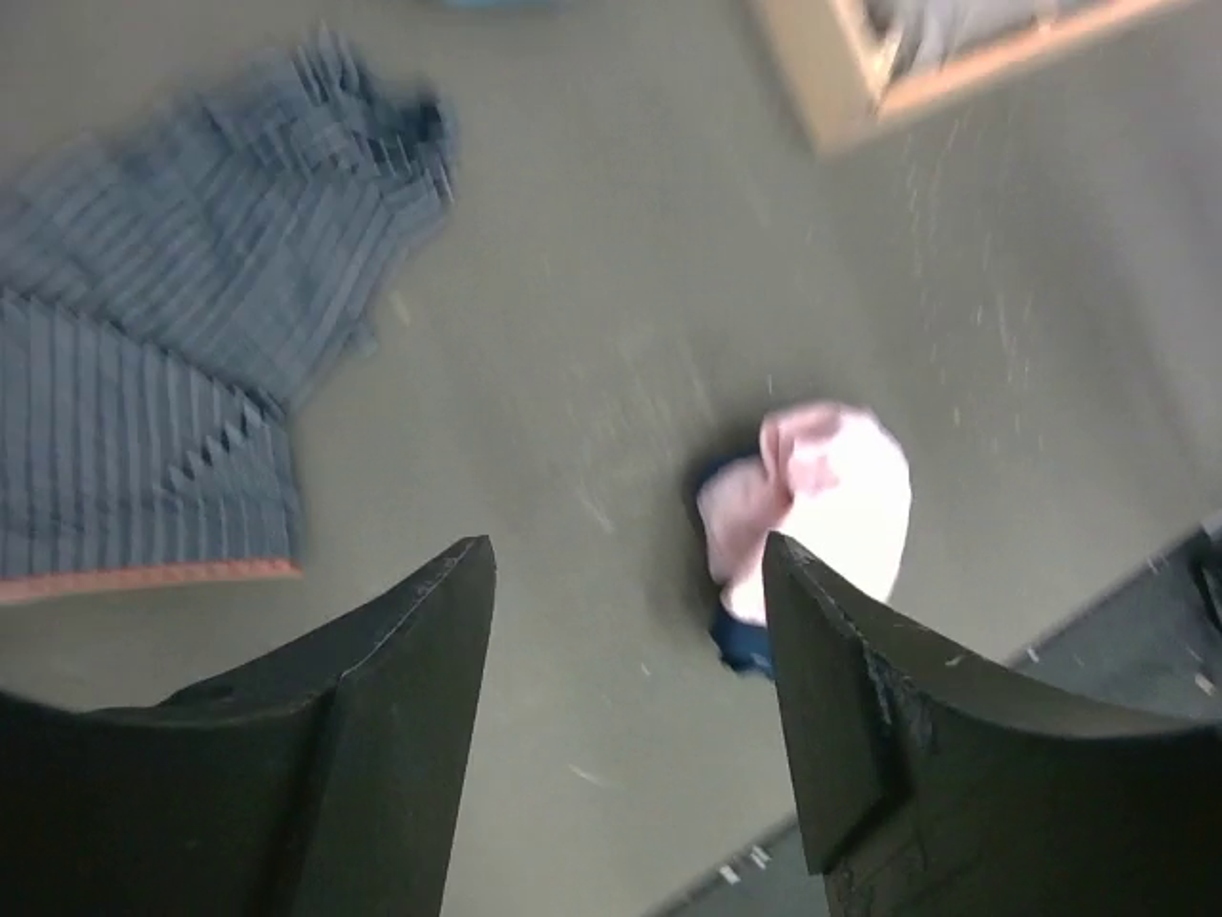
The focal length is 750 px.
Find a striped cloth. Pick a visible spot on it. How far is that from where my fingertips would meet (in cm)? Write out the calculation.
Where the fingertips would meet: pixel (625, 556), depth ≈ 14.9 cm
Striped cloth: pixel (197, 262), depth ≈ 25.7 cm
Forward = object depth - fingertip depth = 25.7 - 14.9 = 10.8 cm
Right of the fingertips ≈ -14.8 cm
Down from the fingertips ≈ -8.8 cm
Total distance = sqrt(forward^2 + right^2 + down^2) = sqrt(10.8^2 + (-14.8)^2 + (-8.8)^2) = 20.3 cm
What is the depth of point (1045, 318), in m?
0.407
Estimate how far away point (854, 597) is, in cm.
10.8
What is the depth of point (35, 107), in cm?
25.3
